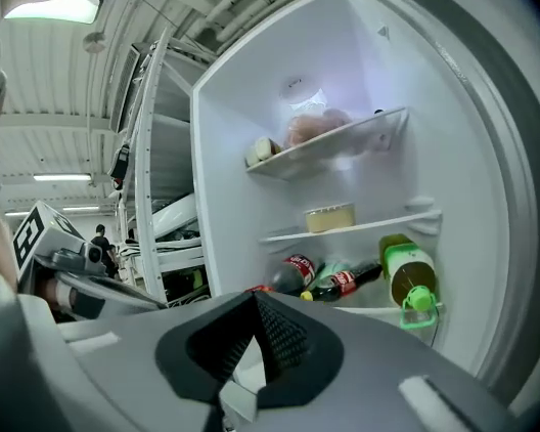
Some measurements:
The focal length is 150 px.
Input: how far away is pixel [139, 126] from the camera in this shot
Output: The camera sees pixel [139, 126] at a depth of 27.7 centimeters.
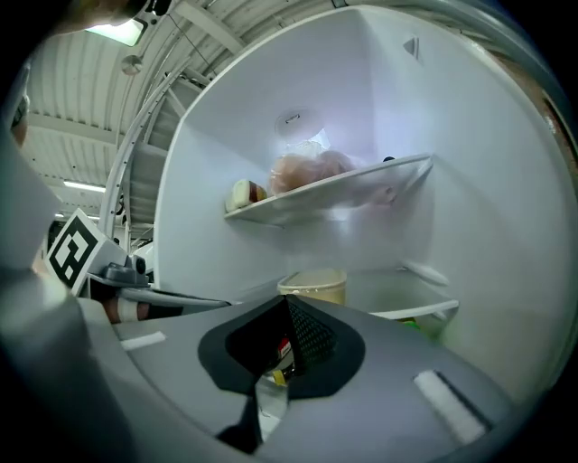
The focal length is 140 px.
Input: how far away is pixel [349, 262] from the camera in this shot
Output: The camera sees pixel [349, 262] at a depth of 41.8 centimeters.
